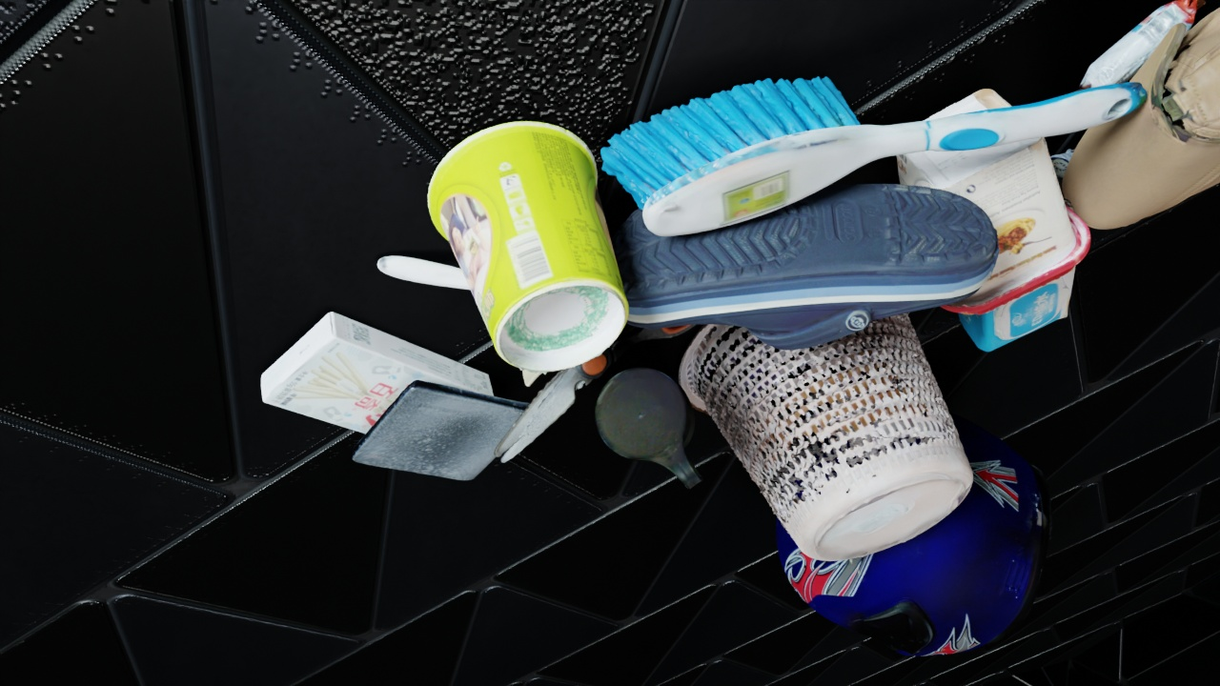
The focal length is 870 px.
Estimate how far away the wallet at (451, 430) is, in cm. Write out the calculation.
Edge pixels: (354, 460), (526, 406)
Actual size across the line of sight ≈ 14.4 cm
Size in pixels = √((526 − 354)² + (460 − 406)²) = 180 px
Distance from the camera = focal length × actual size ÷ size in pixels = 870 × 14.4 ÷ 180 = 69.6 cm
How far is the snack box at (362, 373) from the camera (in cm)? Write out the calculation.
Edge pixels: (306, 333), (493, 395)
Actual size across the line of sight ≈ 15.0 cm
Size in pixels = √((493 − 306)² + (395 − 333)²) = 197 px
Distance from the camera = focal length × actual size ÷ size in pixels = 870 × 15.0 ÷ 197 = 66.2 cm
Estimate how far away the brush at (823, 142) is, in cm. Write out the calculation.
Edge pixels: (644, 224), (1142, 86)
Actual size across the line of sight ≈ 32.0 cm
Size in pixels = √((1142 − 644)² + (224 − 86)²) = 517 px
Distance from the camera = focal length × actual size ÷ size in pixels = 870 × 32.0 ÷ 517 = 53.8 cm
